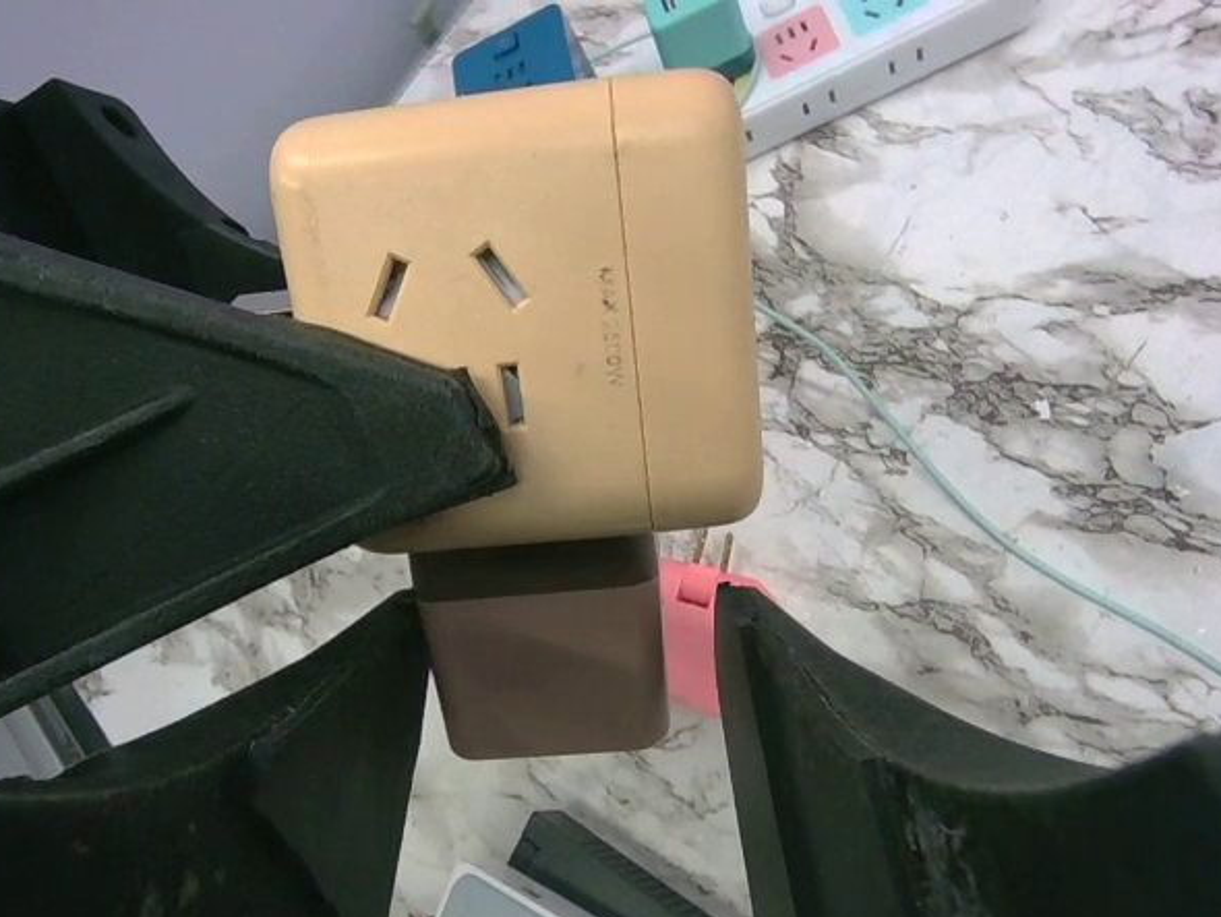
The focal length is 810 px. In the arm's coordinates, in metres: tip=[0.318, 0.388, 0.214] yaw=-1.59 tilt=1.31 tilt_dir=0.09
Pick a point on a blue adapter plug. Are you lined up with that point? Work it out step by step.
Blue adapter plug: pixel (534, 52)
Going straight down, the gripper lands at: (576, 609)
Gap right in the image ≈ -0.065 m
Gap up in the image ≈ 0.296 m
Image right, in the arm's axes = (cos(yaw), sin(yaw)) = (cos(-1.59), sin(-1.59)) = (-0.019, -1.000)
Image up, in the arm's axes = (-sin(yaw), cos(yaw)) = (1.000, -0.019)
Move = gap right × image right + gap up × image up = -0.065 × (-0.019, -1.000) + 0.296 × (1.000, -0.019) = (0.297, 0.059) m
Goal = tip + move = (0.318, 0.388) + (0.297, 0.059) = (0.615, 0.447) m
Distance to move = √(0.297² + 0.059²) = 0.303 m
Lined up (within 0.02 m)? 0.303 ≥ 0.02, so no
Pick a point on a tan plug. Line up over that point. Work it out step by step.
Tan plug: pixel (545, 239)
Going straight down, the gripper lands at: (576, 609)
Gap right in the image ≈ 0.027 m (as if seen from straight overhead; perspective puts the point's pixel left of the landing spot)
Gap up in the image ≈ 0.023 m
Image right, in the arm's axes = (cos(yaw), sin(yaw)) = (cos(-1.59), sin(-1.59)) = (-0.019, -1.000)
Image up, in the arm's axes = (-sin(yaw), cos(yaw)) = (1.000, -0.019)
Move = gap right × image right + gap up × image up = 0.027 × (-0.019, -1.000) + 0.023 × (1.000, -0.019) = (0.022, -0.027) m
Goal = tip + move = (0.318, 0.388) + (0.022, -0.027) = (0.340, 0.361) m
Distance to move = √(0.022² + (-0.027)²) = 0.035 m
Lined up to begin with (within 0.02 m)? 0.035 ≥ 0.02, so no
